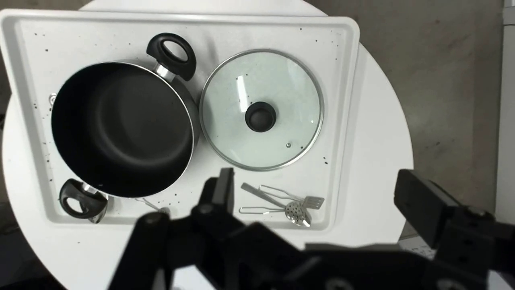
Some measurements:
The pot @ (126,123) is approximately 10.1 inches in width.
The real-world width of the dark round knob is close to 2.3 inches.
